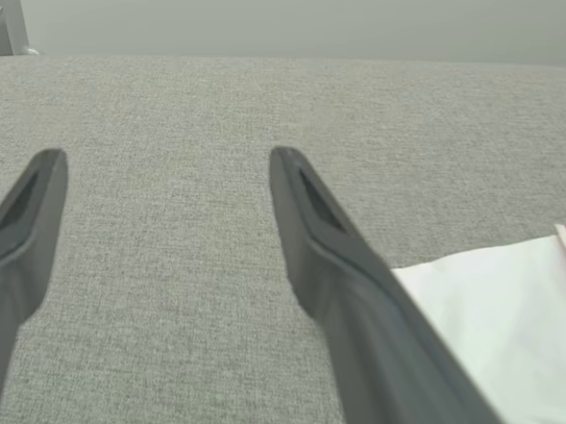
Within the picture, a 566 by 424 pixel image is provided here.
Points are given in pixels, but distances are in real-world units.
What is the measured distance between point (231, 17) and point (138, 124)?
0.374 meters

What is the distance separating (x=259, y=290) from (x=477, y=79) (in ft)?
0.895

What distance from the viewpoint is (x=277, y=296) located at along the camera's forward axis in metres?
0.238

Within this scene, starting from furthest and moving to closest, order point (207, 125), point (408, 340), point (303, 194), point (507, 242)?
point (207, 125) → point (507, 242) → point (303, 194) → point (408, 340)

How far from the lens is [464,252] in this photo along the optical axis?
270 millimetres

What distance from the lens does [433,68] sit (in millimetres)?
430

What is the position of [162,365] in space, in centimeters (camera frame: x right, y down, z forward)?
(-4.8, 6.1, 20.9)

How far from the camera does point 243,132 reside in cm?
32.6

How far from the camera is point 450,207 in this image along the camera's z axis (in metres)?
0.292

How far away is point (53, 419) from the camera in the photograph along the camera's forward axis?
0.616 ft

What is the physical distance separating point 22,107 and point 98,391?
22.8 cm

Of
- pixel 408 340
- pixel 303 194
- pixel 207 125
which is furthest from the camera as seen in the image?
pixel 207 125

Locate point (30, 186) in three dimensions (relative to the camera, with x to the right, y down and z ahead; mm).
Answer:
(-45, -4, 86)

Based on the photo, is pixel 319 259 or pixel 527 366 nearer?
pixel 319 259

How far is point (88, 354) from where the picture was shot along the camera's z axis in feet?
0.677

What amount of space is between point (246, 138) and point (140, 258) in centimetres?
11.4

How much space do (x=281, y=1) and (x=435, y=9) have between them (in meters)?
0.183

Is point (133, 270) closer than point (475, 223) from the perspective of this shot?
Yes

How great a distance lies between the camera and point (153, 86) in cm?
36.8

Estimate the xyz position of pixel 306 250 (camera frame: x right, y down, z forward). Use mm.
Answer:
(4, 6, 90)

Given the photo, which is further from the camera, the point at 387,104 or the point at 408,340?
the point at 387,104

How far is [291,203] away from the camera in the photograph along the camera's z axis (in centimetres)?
9.7

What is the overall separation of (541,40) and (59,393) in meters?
0.693
